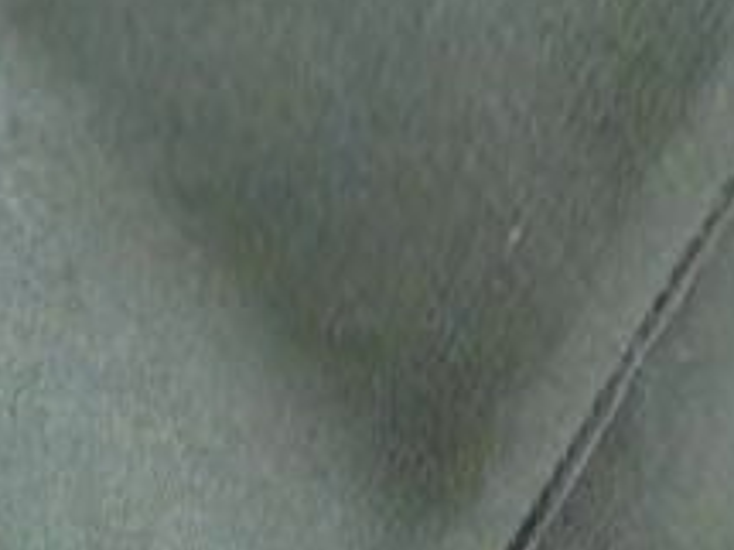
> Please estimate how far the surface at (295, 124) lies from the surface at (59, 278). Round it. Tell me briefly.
Best guess: 2 cm.
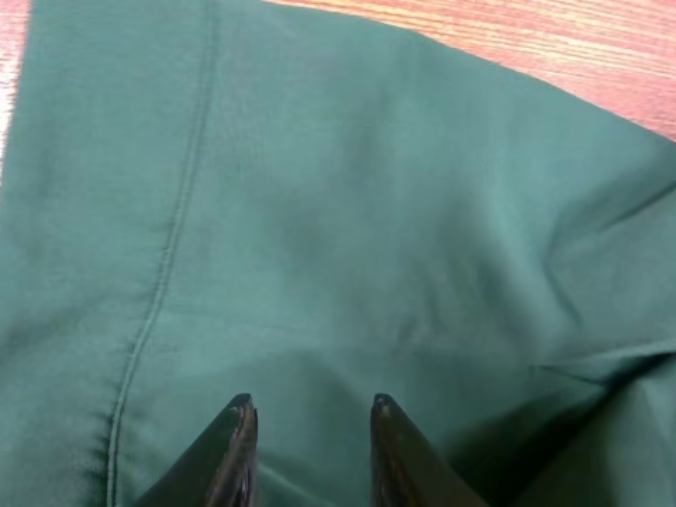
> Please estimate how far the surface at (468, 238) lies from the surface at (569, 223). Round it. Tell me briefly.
Best guess: 6 cm.
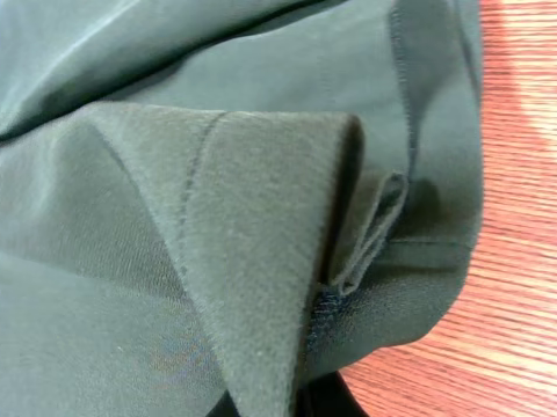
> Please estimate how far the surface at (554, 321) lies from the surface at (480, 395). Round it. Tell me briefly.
Best guess: 4 cm.
